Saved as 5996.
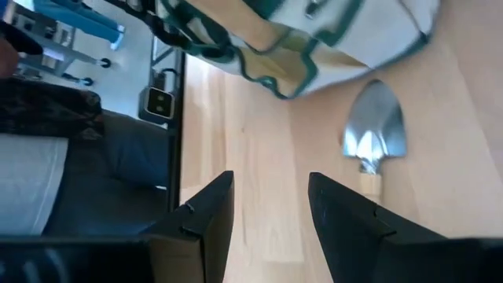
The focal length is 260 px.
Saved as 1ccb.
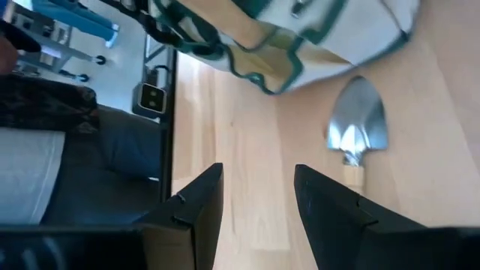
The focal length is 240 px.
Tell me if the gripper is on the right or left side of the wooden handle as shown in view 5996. Left.
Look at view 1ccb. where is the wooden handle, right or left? Right.
